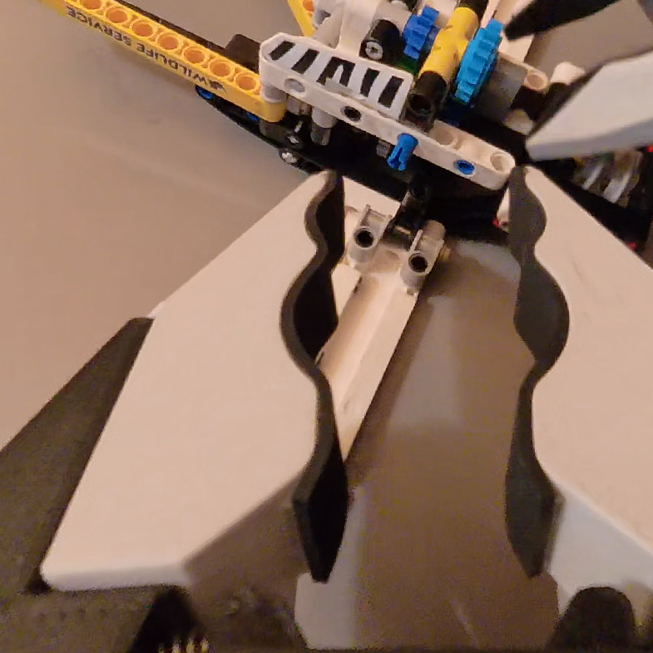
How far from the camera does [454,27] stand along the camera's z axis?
0.508ft

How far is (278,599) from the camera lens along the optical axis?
79 millimetres

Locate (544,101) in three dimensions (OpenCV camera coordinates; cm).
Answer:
(6.2, -6.3, 17.3)

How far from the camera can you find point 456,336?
0.19 m

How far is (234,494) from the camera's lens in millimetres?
75

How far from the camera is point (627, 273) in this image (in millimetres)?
96

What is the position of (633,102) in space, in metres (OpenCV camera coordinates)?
(0.073, -0.052, 0.142)

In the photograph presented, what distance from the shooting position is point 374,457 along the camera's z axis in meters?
0.18

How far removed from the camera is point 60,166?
217 mm

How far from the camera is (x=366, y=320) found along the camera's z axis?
18.6 cm

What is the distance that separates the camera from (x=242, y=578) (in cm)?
7.1
